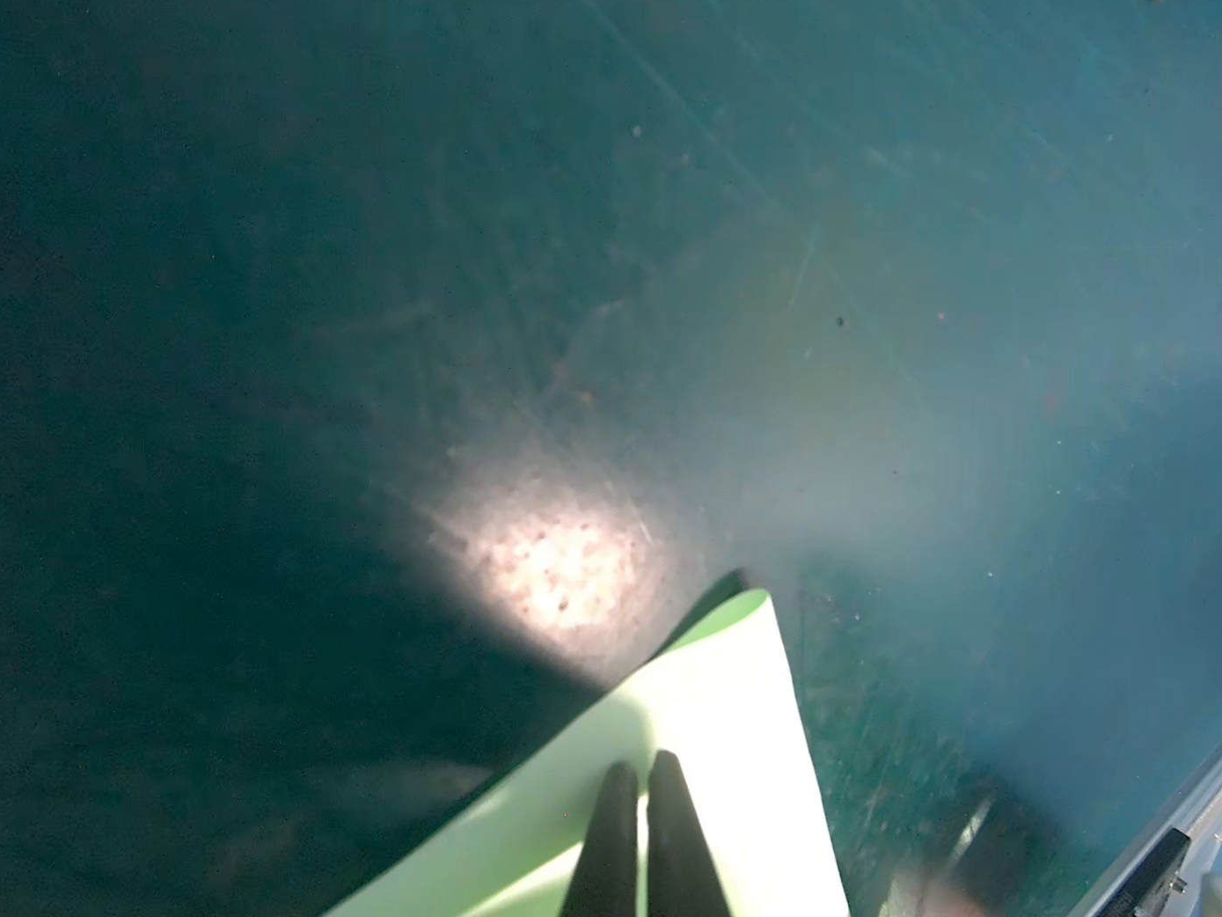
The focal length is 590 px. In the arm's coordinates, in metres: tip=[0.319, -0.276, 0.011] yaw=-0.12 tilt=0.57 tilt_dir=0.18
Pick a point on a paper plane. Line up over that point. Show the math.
Paper plane: at (721, 730)
Spot straight below the gripper: (635, 752)
Offset right in the picture: about 0.018 m
Offset up in the picture: about -0.004 m
Picture right, in the arm's axes = (cos(yaw), sin(yaw)) = (cos(-0.12), sin(-0.12)) = (0.993, -0.120)
Picture up, in the arm's axes = (-sin(yaw), cos(yaw)) = (0.120, 0.993)
Move = offset right * picture right + offset up * picture up = 0.018 * (0.993, -0.120) + (-0.004) * (0.120, 0.993) = (0.017, -0.006) m
New position = tip + move = (0.319, -0.276) + (0.017, -0.006) = (0.336, -0.282) m
Length of the move = sqrt(0.017^2 + (-0.006)^2) = 0.018 m
Lined up already (within 0.02 m)? 0.018 < 0.02, so yes
